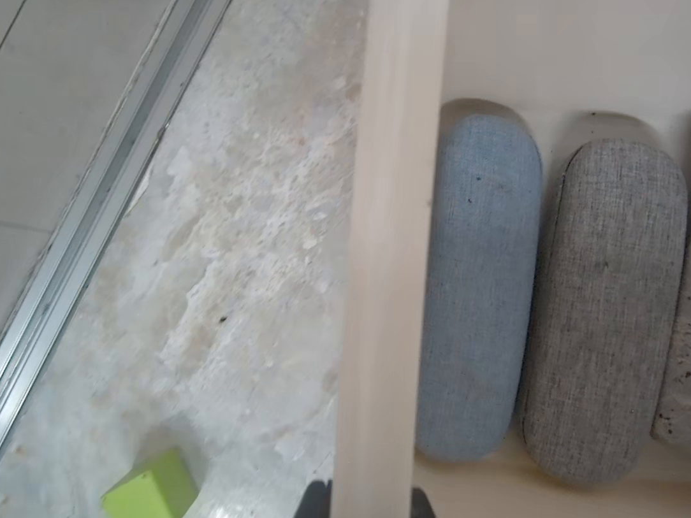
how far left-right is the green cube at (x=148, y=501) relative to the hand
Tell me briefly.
Estimate: 10.4 centimeters left.

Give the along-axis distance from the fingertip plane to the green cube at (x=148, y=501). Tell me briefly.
7.7 centimeters forward.

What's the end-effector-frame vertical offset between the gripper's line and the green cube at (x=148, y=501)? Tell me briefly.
11.3 centimeters down.

